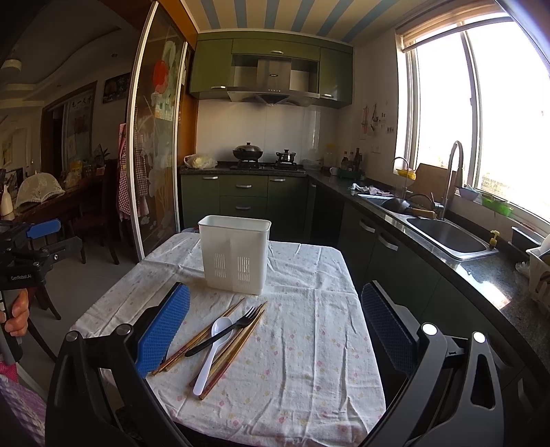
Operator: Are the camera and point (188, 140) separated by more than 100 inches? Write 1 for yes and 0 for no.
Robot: 0
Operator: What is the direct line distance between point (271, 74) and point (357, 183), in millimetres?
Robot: Roughly 1452 millimetres.
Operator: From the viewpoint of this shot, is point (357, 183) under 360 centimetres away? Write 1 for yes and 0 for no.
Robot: 1
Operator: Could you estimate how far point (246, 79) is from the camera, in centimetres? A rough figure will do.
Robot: Roughly 207 centimetres.
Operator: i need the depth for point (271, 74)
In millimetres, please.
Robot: Roughly 1827 millimetres.
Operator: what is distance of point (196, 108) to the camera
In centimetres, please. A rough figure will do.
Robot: Roughly 216 centimetres.
